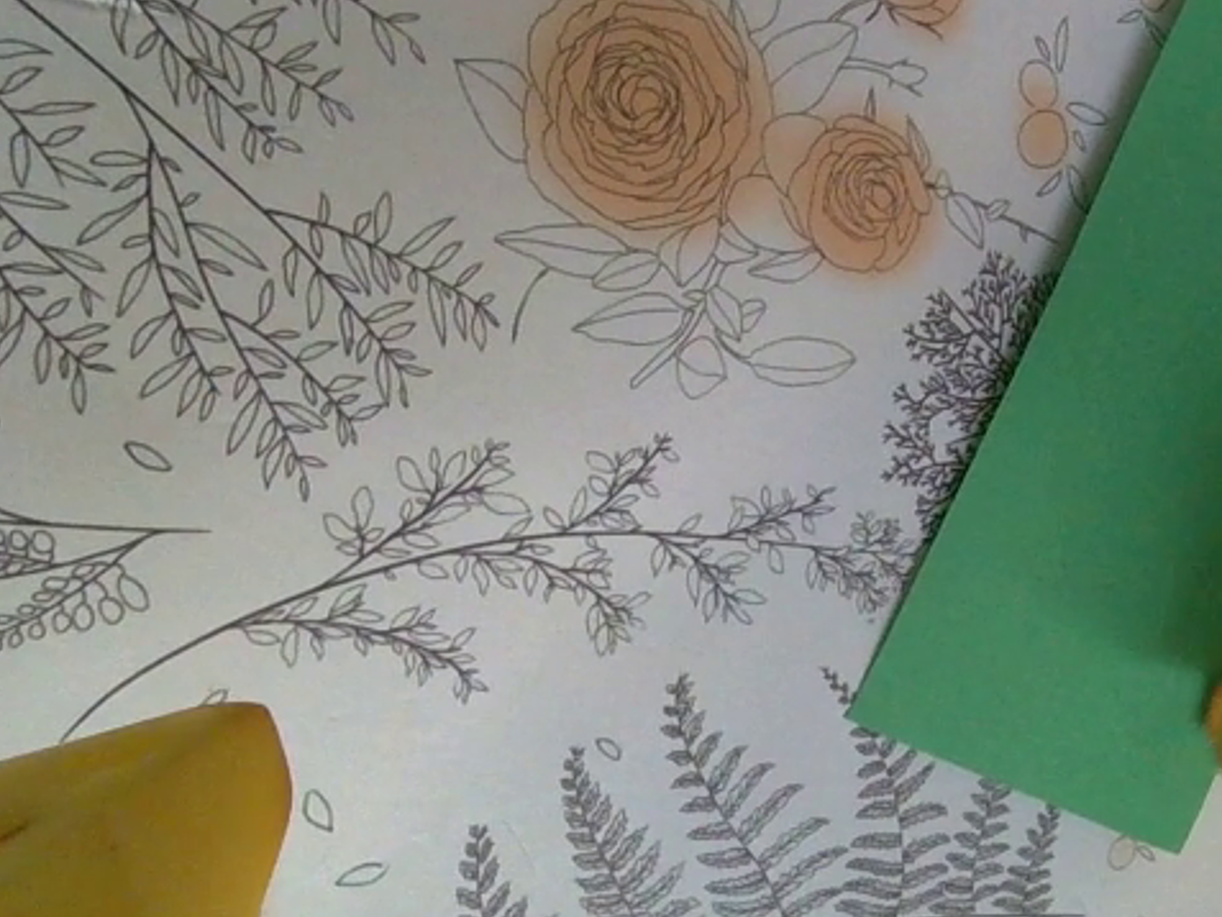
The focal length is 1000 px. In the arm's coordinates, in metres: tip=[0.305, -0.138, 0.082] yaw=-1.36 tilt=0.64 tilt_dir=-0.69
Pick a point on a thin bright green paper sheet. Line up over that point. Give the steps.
Thin bright green paper sheet: at (1118, 546)
Where the gripper would land: (553, 582)
Gap right in the picture ≈ 0.118 m
Gap up in the picture ≈ -0.010 m (measured in the arm's xy plane; from this camera angle, the point appears above the landing spot)
Picture right, in the arm's axes = (cos(yaw), sin(yaw)) = (cos(-1.36), sin(-1.36)) = (0.209, -0.978)
Picture up, in the arm's axes = (-sin(yaw), cos(yaw)) = (0.978, 0.209)
Move = gap right × picture right + gap up × picture up = 0.118 × (0.209, -0.978) + (-0.010) × (0.978, 0.209) = (0.015, -0.117) m
Goal = tip + move = (0.305, -0.138) + (0.015, -0.117) = (0.320, -0.255) m
Distance to move = √(0.015² + (-0.117)²) = 0.118 m
Lined up already (within 0.02 m)? 0.118 ≥ 0.02, so no
